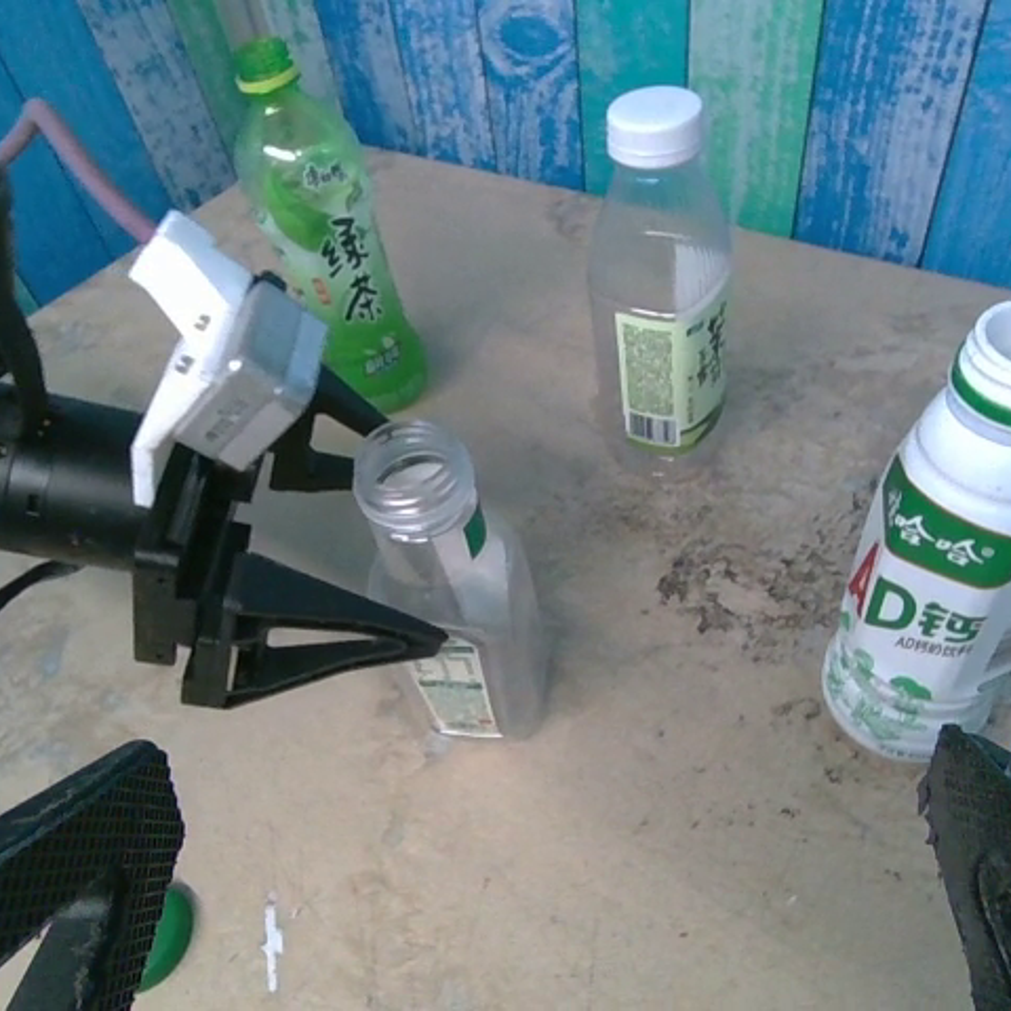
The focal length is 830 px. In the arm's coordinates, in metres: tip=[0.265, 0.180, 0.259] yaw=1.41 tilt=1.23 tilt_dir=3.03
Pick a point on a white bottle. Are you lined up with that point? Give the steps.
White bottle: at (961, 569)
Going straight down, the gripper lands: below the picture
Error right in the picture ≈ 0.112 m
Error up in the picture ≈ 0.115 m
Picture right, in the arm's axes = (cos(yaw), sin(yaw)) = (cos(1.41), sin(1.41)) = (0.160, 0.987)
Picture up, in the arm's axes = (-sin(yaw), cos(yaw)) = (-0.987, 0.160)
Move = error right × picture right + error up × picture up = 0.112 × (0.160, 0.987) + 0.115 × (-0.987, 0.160) = (-0.096, 0.129) m
Goal = tip + move = (0.265, 0.180) + (-0.096, 0.129) = (0.169, 0.309) m
Distance to move = √((-0.096)² + 0.129²) = 0.161 m
Lined up (within 0.02 m)? 0.161 ≥ 0.02, so no
